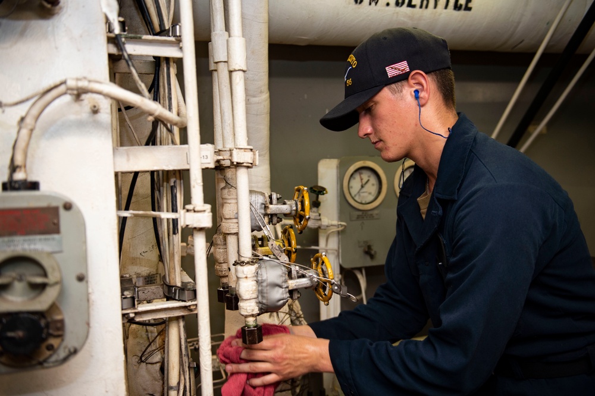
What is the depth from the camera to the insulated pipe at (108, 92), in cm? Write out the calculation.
Edges: (10, 170), (184, 112)
Physical size parallel to the image plane: about 31.8 cm
Size in pixels = sqrt((184 - 10)^2 + (170 - 112)^2) = 183 px
Focal length: about 430 px
Depth = focal length * physical size / size in pixels = 430 * 31.8 / 183 = 74.7 cm
